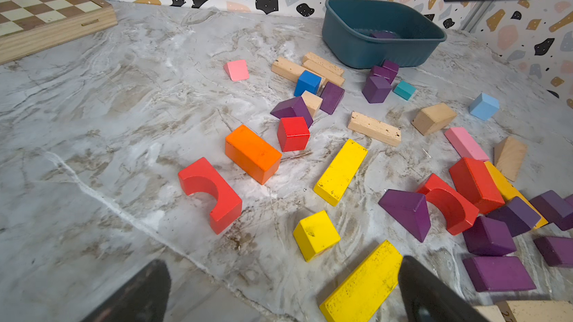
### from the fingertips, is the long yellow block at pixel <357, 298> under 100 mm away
no

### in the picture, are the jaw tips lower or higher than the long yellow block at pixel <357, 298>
higher

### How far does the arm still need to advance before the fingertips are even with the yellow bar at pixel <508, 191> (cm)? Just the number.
17.3

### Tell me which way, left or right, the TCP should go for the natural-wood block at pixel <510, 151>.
right

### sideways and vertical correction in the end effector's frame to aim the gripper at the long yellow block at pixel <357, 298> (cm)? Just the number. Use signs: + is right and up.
[5.9, -10.3]

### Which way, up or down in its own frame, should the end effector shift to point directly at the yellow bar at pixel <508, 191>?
down

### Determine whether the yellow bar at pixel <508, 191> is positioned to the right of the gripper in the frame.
yes

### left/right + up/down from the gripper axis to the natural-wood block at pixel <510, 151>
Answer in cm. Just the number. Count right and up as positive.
[34.1, -8.5]

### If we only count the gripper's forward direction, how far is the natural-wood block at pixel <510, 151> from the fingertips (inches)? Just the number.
9.4

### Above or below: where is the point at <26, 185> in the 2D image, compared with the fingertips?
above

